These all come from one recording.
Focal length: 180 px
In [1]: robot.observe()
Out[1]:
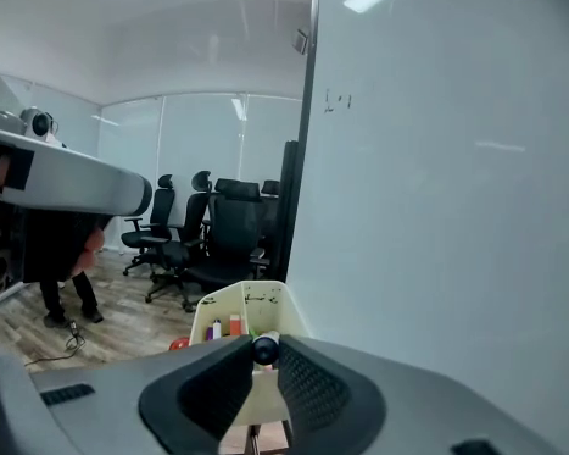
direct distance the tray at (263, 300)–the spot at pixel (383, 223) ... 0.17 meters
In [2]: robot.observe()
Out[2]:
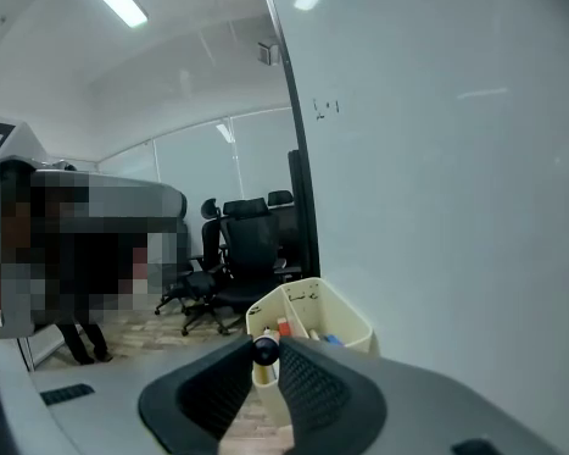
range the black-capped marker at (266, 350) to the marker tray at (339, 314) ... 0.12 meters
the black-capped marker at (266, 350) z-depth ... 0.09 meters
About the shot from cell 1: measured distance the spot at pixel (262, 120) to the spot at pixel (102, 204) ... 2.37 meters
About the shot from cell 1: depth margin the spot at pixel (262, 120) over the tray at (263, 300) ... 1.85 meters
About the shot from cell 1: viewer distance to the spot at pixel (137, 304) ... 1.21 meters
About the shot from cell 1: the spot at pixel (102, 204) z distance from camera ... 0.07 meters
